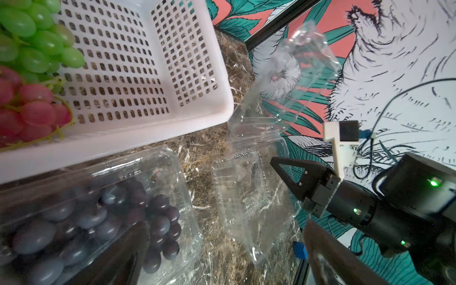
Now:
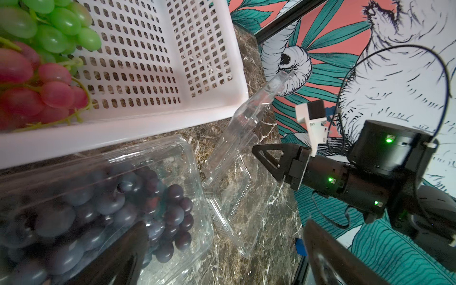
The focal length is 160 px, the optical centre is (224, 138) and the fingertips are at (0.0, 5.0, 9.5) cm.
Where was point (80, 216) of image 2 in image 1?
[61, 231]
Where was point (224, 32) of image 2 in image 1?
[208, 43]
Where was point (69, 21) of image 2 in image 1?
[51, 42]
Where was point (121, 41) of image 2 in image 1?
[107, 57]
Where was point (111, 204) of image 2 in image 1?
[91, 218]
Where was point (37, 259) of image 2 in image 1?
[16, 276]
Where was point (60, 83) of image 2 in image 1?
[41, 102]
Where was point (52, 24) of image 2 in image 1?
[35, 46]
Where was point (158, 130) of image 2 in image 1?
[146, 140]
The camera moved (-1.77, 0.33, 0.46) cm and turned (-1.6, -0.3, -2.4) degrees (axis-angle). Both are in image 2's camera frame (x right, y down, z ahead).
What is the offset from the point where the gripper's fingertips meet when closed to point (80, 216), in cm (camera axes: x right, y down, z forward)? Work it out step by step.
In image 1: (61, 231)
Lens distortion: small
Corrected for the turn = (61, 231) rotated by (1.6, 0.3, 2.4) degrees = (62, 218)
Shift in x = 62 - 80 = -18 px
Pixels from centre = 62 - 224 = -162 px
Depth = (focal length × move right - pixels from centre × move ahead) / shift = (160 × (-1.77) - (-162) × 0.46) / (-18) = (-283.2 - (-74.52)) / (-18) = -208.68 / (-18) = 11.6 cm
Right of the camera ≈ -10.4 cm
Down from the camera ≈ 5.3 cm
Offset = (right, down, depth) - fingertips = (-10.4, 5.3, 11.6) - (0.0, 5.0, 9.5) = (-10.4, 0.3, 2.1) cm
Would closing now pinch that exact spot? no
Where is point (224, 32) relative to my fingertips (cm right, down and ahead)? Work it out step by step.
In image 1: (208, 43)
Lens distortion: small, but non-square pixels can throw off triangulation
Estimated depth ≈ 23.4 cm
Right of the camera ≈ 0.1 cm
Down from the camera ≈ -14.5 cm
Offset = (right, down, depth) - fingertips = (0.1, -14.5, 23.4) - (0.0, 5.0, 9.5) = (0.1, -19.5, 13.9) cm
Would closing now pinch that exact spot? no
